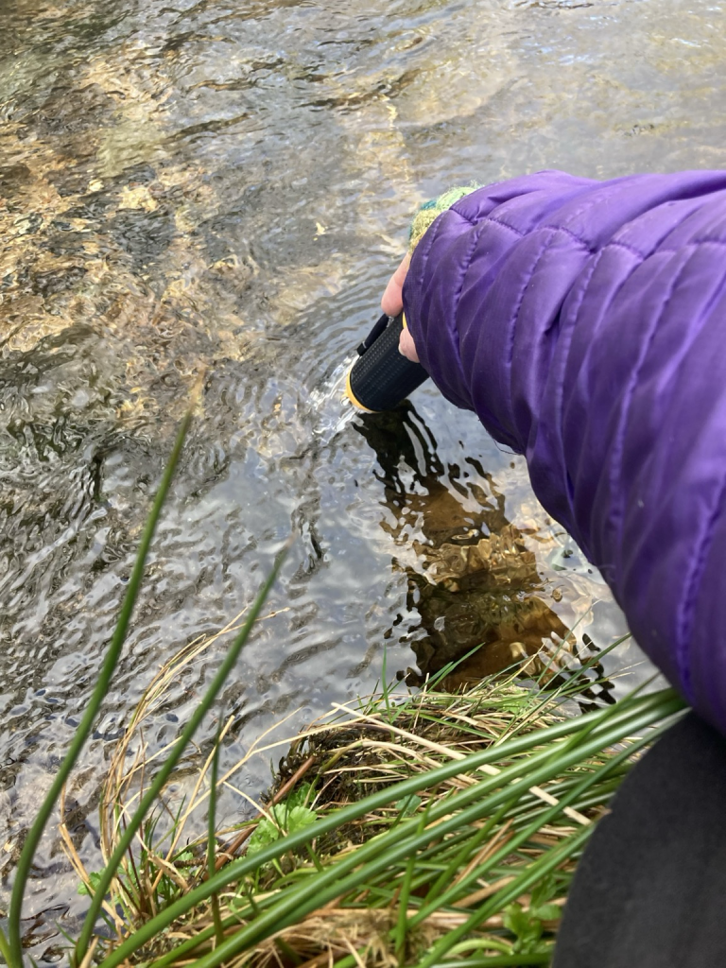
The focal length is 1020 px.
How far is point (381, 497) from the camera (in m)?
0.973
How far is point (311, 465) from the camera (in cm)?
98.6
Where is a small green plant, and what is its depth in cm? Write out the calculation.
Location: (283, 821)
Edges: (247, 851), (311, 788)
Size in the image = sqrt((311 - 247)^2 + (851 - 788)^2) = 90 px
Real size: about 5.7 cm
Distance = focal length * real size / size in the image = 1020 * 5.7 / 90 = 64.6 cm
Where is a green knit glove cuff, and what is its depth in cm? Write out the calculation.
Location: (435, 212)
Edges: (408, 236), (478, 185)
Size in the image = sqrt((478 - 408)^2 + (236 - 185)^2) = 87 px
Real size: about 6.8 cm
Distance = focal length * real size / size in the image = 1020 * 6.8 / 87 = 79.7 cm
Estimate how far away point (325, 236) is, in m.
1.168
